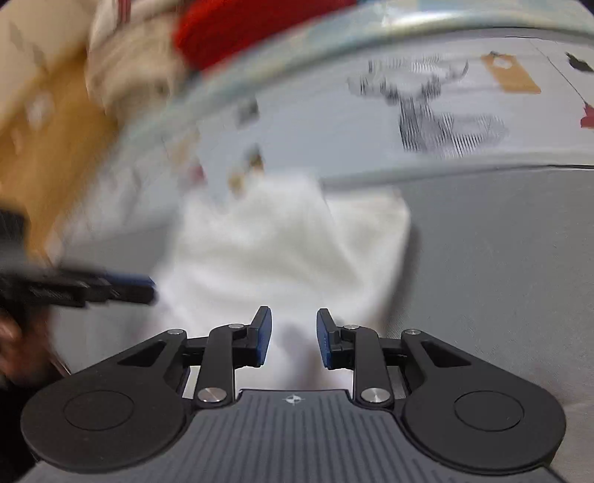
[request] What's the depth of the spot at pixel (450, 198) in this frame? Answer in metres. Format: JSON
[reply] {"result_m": 0.202}
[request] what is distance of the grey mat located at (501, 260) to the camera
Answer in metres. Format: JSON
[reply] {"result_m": 0.158}
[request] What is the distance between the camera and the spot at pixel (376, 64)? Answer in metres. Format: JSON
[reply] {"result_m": 0.358}
